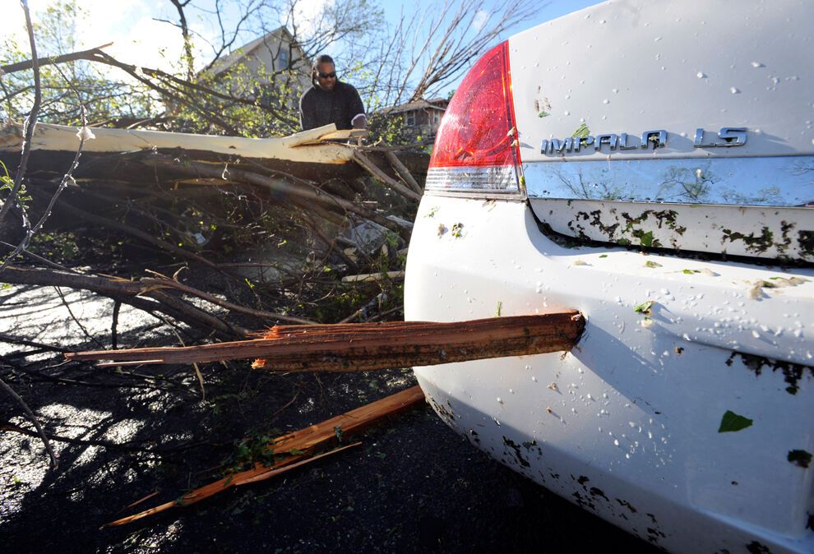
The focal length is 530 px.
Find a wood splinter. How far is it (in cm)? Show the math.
Position in the image: (373, 343)
Edge pixels: (69, 359), (583, 326)
Span in the image = √((583 - 69)² + (359 - 326)²) = 515 px
Physical span ≈ 72.2 cm
Depth = focal length × physical span / span in the image = 530 × 72.2 / 515 = 74.3 cm
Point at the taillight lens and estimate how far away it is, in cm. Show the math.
Position in the image: (478, 132)
Edge pixels: (465, 191), (498, 45)
Span in the image = √((498 - 465)² + (191 - 45)²) = 150 px
Physical span ≈ 26.7 cm
Depth = focal length × physical span / span in the image = 530 × 26.7 / 150 = 94.3 cm
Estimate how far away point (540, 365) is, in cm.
78.9
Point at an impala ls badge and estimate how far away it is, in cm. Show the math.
Position in the image: (639, 141)
Edge pixels: (540, 146), (746, 136)
Span in the image = √((746 - 540)² + (146 - 136)²) = 206 px
Physical span ≈ 29.5 cm
Depth = focal length × physical span / span in the image = 530 × 29.5 / 206 = 75.9 cm
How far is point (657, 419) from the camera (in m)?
0.69
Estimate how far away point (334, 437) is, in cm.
134.9
